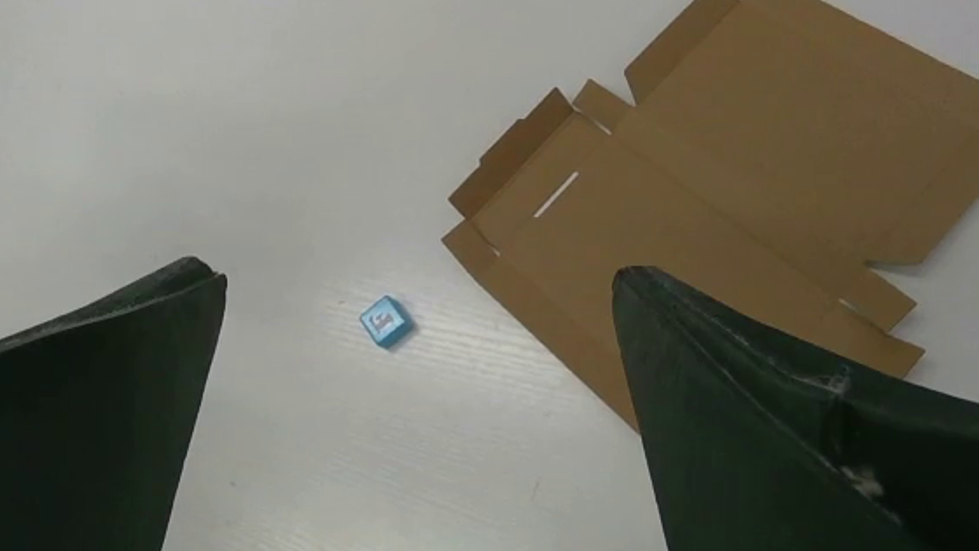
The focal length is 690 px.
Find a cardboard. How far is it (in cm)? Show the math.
Pixel: (794, 149)
Opposite edges: (632, 89), (917, 358)
Size in the image = √((917 − 632)² + (358 − 89)²) = 392 px
True size ≈ 26.6 cm
Depth = focal length × true size ÷ size in the image = 690 × 26.6 ÷ 392 = 46.8 cm
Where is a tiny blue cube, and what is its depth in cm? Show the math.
Pixel: (387, 320)
Opposite edges: (370, 335), (403, 308)
Size in the image = √((403 − 370)² + (335 − 308)²) = 43 px
True size ≈ 3.3 cm
Depth = focal length × true size ÷ size in the image = 690 × 3.3 ÷ 43 = 53.0 cm
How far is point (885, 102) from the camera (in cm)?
49.5
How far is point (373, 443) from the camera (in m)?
0.517
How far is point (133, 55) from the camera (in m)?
0.748
